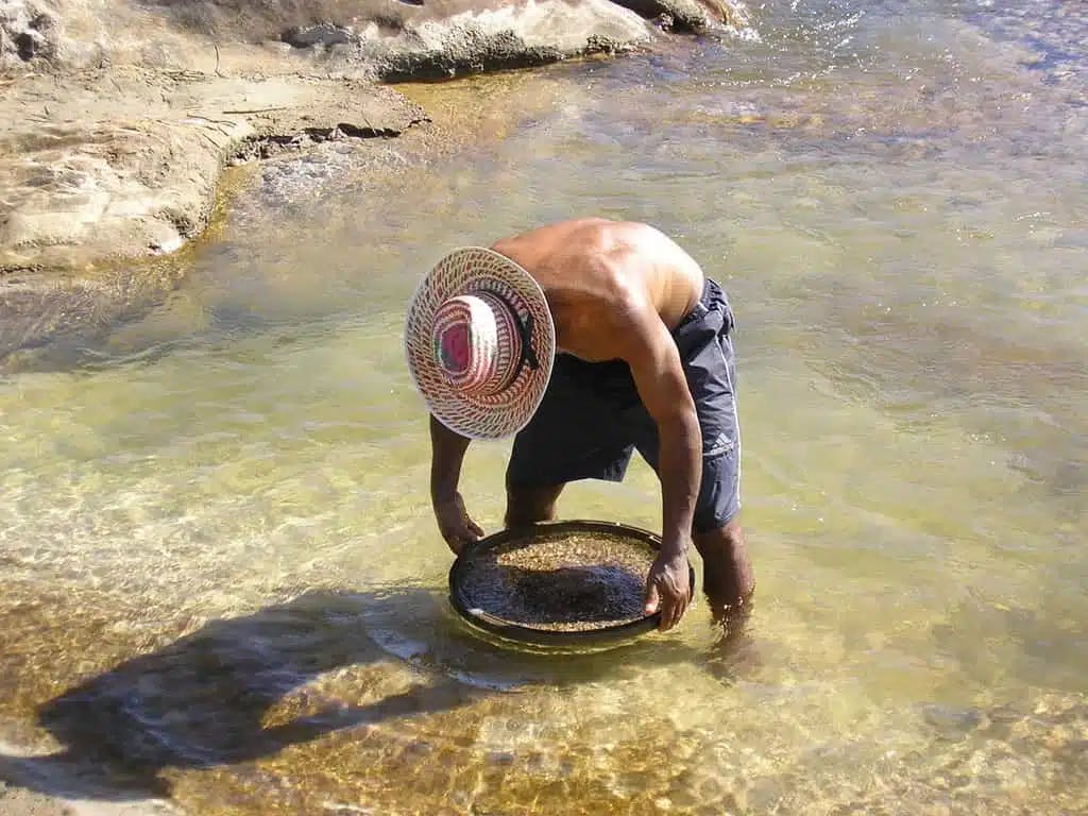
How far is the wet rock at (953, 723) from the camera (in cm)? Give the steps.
Edge pixels: (923, 718), (984, 718)
Actual size ≈ 15.0 cm
Size in pixels = 984 − 923 = 61 px
Focal length ≈ 1260 px
Depth = focal length × actual size ÷ size in pixels = 1260 × 15.0 ÷ 61 = 309.8 cm
